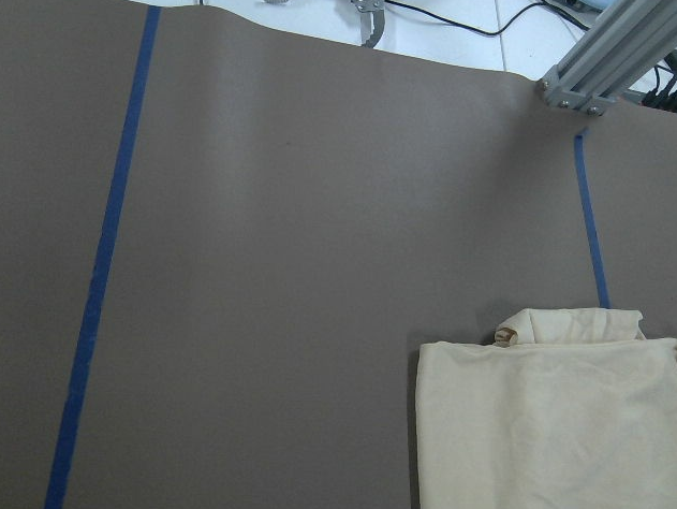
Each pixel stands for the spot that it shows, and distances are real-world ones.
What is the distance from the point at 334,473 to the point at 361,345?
0.087 metres

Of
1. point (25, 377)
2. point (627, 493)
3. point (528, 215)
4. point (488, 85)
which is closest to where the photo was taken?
point (25, 377)

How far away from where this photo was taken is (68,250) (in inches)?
13.16

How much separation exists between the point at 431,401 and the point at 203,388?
158 millimetres

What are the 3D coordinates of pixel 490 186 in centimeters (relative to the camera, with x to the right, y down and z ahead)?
(13.4, -6.0, 44.0)

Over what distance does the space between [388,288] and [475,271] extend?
0.078 meters

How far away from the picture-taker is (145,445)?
11.98 inches

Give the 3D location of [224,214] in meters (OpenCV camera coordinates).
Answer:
(-0.084, -0.030, 0.371)

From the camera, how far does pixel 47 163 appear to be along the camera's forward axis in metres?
0.352

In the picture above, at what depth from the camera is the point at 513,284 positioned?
412mm

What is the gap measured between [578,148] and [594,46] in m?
0.094

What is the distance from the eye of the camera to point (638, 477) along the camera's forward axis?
37.0 centimetres

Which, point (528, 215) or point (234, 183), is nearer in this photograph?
point (234, 183)

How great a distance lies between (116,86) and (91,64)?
1.04 inches

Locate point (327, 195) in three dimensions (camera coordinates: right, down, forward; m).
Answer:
(-0.009, -0.047, 0.398)

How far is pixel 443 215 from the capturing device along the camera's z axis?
1.372 feet

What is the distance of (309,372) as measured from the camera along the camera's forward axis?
345 mm

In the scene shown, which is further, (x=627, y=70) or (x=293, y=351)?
(x=627, y=70)

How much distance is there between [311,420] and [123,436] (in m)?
0.117

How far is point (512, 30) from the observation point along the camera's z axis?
0.678m

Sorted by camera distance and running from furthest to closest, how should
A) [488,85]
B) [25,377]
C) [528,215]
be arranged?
[488,85], [528,215], [25,377]

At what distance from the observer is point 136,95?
0.388 metres

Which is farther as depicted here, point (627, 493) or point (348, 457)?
point (627, 493)
